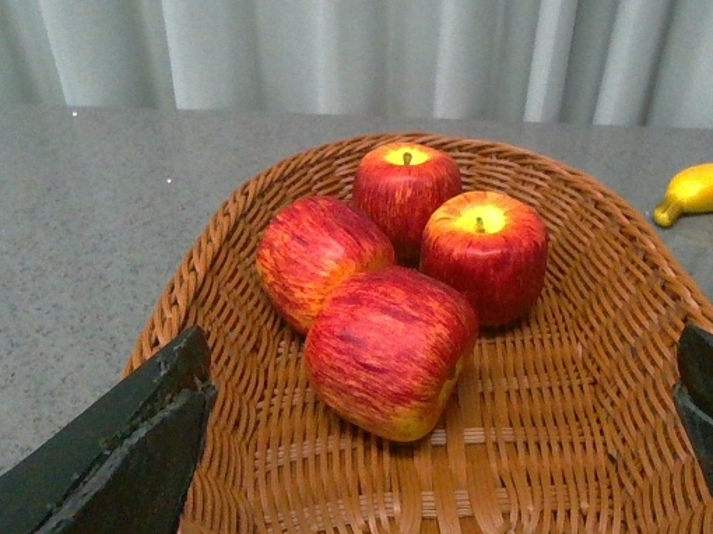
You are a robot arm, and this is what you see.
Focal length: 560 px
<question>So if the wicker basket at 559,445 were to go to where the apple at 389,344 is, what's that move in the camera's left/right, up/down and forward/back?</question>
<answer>left: 7.6 centimetres, then up: 5.2 centimetres, then back: 3.1 centimetres</answer>
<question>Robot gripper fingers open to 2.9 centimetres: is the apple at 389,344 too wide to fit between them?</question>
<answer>yep</answer>
